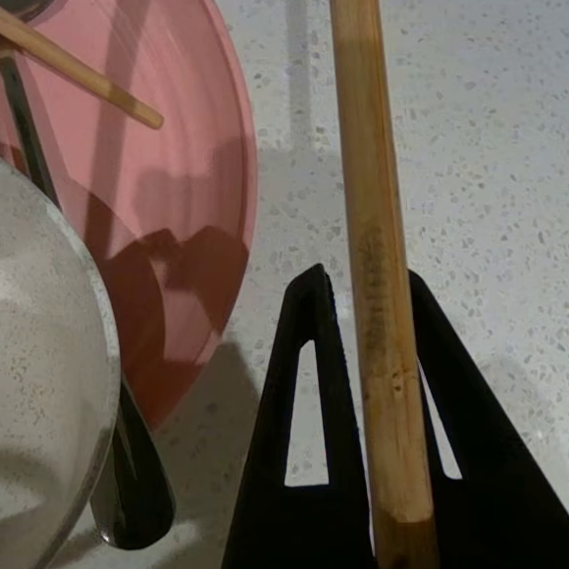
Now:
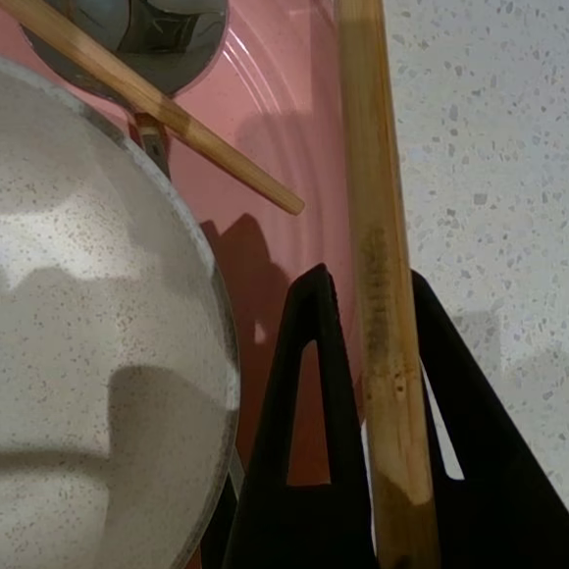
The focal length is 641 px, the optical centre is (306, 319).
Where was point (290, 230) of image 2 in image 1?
[155, 145]
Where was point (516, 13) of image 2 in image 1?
out of view
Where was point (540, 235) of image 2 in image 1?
[412, 150]
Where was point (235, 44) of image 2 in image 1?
out of view
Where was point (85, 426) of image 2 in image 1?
out of view
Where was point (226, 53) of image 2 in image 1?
out of view
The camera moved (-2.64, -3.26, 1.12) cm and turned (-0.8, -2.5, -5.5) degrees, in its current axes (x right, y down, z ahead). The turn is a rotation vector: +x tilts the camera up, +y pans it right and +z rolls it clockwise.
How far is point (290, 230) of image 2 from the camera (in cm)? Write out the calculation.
Same point in image 1: (155, 145)
Lens distortion: small
Without the rotation = (155, 145) rotated by (0.8, 2.5, 5.5) degrees = (201, 125)
Parallax in y = 125 - 230 = -105 px
Pixels from centre = 125 - 319 = -194 px
Depth = (focal length * move down - pixels from centre * move ahead) / parallax = (641 * (-3.26) - (-194) * 1.12) / (-105) = (-2089.66 - (-217.28)) / (-105) = -1872.38 / (-105) = 17.8 cm
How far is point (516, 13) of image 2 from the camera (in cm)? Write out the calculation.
Same point in image 1: out of view, so can't triangulate
Estimated depth ~ 22.2 cm
